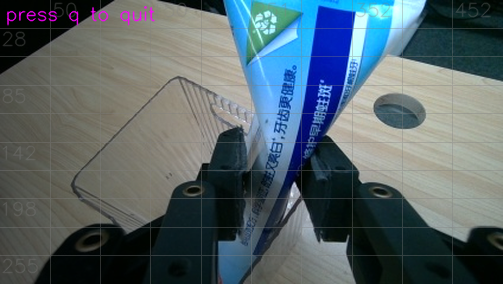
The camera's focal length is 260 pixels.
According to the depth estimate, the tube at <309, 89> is 6.7 centimetres from the camera.
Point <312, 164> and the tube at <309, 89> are 2.5 centimetres apart.
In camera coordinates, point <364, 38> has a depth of 6.2 centimetres.
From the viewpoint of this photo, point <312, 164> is 8.0 centimetres away.
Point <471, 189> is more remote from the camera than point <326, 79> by 14.7 centimetres.
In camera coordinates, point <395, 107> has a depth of 28.3 centimetres.
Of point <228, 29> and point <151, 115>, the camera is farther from point <228, 29>.
